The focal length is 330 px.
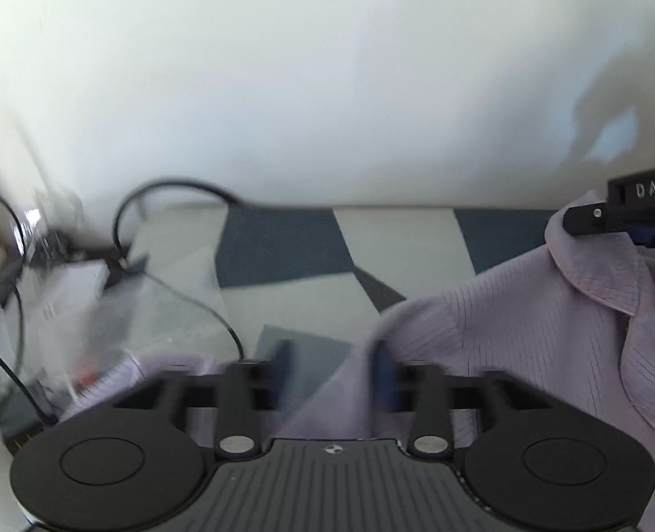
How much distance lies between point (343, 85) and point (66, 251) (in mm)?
342

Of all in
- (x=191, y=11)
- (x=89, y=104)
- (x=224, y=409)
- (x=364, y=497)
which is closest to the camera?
(x=364, y=497)

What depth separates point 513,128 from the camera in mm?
198

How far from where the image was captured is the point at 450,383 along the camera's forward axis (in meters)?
0.085

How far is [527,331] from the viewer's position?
6.07 inches

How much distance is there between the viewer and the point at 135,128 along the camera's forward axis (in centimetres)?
21.8

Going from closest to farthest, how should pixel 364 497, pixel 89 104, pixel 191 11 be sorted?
pixel 364 497
pixel 191 11
pixel 89 104

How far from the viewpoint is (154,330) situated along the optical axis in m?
0.204

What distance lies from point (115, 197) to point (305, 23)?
232mm

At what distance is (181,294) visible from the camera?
0.218 metres

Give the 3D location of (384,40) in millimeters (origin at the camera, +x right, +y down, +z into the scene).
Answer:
(35, -140, 169)

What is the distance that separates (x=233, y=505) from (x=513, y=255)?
0.737 feet

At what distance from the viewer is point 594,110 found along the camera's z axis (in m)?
0.170

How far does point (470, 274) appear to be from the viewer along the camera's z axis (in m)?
0.201

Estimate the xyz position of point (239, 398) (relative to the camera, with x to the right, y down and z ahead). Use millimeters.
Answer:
(-22, 33, 77)

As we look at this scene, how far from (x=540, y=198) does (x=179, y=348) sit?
30.0 centimetres

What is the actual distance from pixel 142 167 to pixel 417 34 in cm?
23.7

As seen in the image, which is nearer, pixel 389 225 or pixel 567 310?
pixel 567 310

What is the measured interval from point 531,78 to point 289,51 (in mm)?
165

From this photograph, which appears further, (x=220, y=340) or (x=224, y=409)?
(x=220, y=340)

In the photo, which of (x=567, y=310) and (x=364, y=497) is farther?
(x=567, y=310)

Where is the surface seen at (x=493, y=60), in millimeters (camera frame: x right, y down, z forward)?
(108, -135, 166)

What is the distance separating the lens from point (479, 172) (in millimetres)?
228
